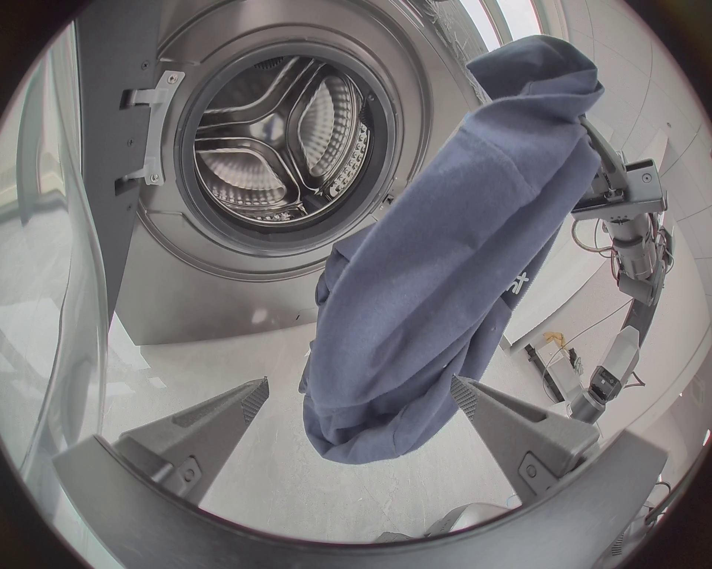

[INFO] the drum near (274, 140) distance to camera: 39.1cm.
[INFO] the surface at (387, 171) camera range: 30.9cm.
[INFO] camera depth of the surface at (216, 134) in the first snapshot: 31.2cm.
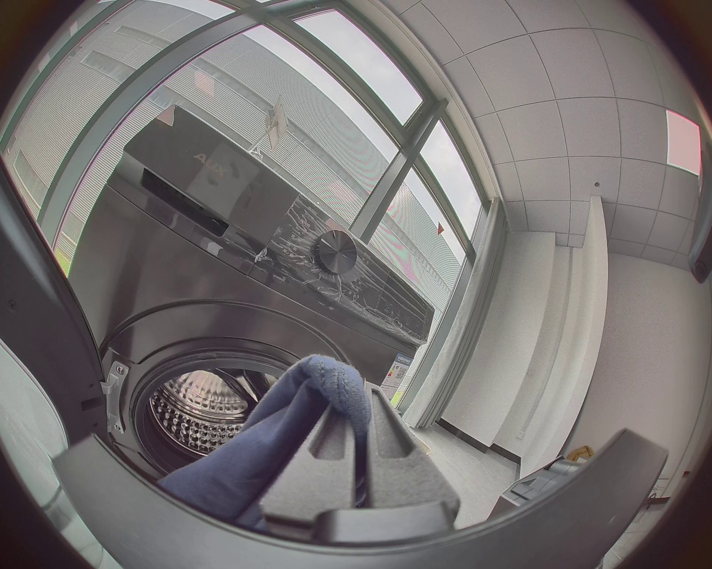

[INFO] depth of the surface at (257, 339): 22.9cm.
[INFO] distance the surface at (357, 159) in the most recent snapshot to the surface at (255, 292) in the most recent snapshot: 127.7cm.
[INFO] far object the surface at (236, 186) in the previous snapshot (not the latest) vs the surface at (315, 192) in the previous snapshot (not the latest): The surface at (315, 192) in the previous snapshot (not the latest).
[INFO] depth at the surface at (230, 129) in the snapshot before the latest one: 31.9cm.
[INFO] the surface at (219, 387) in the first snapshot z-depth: 35.9cm.
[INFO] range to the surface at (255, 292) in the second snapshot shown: 21.3cm.
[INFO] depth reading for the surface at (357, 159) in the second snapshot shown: 115.8cm.
